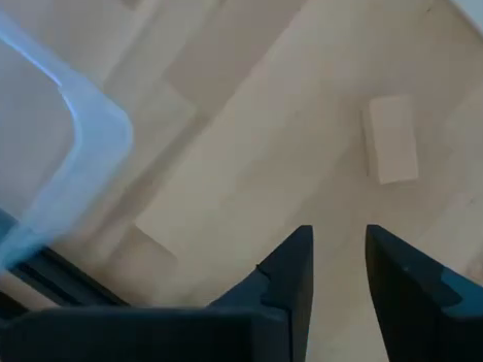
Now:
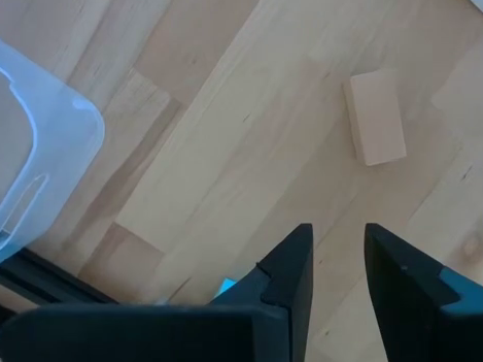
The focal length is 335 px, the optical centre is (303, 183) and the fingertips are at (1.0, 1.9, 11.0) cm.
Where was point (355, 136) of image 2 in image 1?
[370, 156]
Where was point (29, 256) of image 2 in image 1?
[51, 255]
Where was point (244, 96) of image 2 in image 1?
[266, 112]
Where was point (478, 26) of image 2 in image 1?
out of view
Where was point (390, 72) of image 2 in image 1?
[405, 98]
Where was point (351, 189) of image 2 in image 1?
[365, 207]
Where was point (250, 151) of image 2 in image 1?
[268, 164]
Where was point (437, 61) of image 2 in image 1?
[449, 90]
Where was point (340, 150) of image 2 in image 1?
[355, 169]
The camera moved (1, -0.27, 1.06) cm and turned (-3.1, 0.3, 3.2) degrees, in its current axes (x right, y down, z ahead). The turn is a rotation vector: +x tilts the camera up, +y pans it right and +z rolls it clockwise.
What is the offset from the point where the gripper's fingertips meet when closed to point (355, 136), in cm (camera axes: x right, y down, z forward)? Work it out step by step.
In image 1: (370, 156)
Lens distortion: small
Without the rotation = (370, 156) rotated by (3.1, -0.3, -3.2) degrees = (366, 134)
Shift in x = 366 - 355 = 11 px
Pixels from centre = 366 - 303 = 63 px
Depth = (focal length × move right - pixels from centre × move ahead) / shift = (335 × 1 - 63 × 1.06) / 11 = (335 - 66.78) / 11 = 268.22 / 11 = 24.4 cm
Right of the camera = (x - centre x) × depth / focal length = (355 - 303) × 24.4 / 335 = 3.8 cm
Down from the camera = (y - centre y) × depth / focal length = (136 - 183) × 24.4 / 335 = -3.4 cm
Offset = (right, down, depth) - fingertips = (3.8, -3.4, 24.4) - (1.0, 1.9, 11.0) = (2.8, -5.3, 13.4) cm
If I closed now, would that point be between the fingertips? no
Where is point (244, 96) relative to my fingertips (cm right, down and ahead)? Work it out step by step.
In image 1: (266, 112)
Lens distortion: small
Without the rotation = (266, 112) rotated by (3.1, -0.3, -3.2) degrees = (259, 95)
Shift in x = 259 - 244 = 15 px
Pixels from centre = 259 - 303 = -44 px
Depth = (focal length × move right - pixels from centre × move ahead) / shift = (335 × 1 - (-44) × 1.06) / 15 = (335 - (-46.64)) / 15 = 381.64 / 15 = 25.4 cm
Right of the camera = (x - centre x) × depth / focal length = (244 - 303) × 25.4 / 335 = -4.5 cm
Down from the camera = (y - centre y) × depth / focal length = (96 - 183) × 25.4 / 335 = -6.6 cm
Offset = (right, down, depth) - fingertips = (-4.5, -6.6, 25.4) - (1.0, 1.9, 11.0) = (-5.5, -8.5, 14.4) cm
If I closed now, would that point be between the fingertips? no
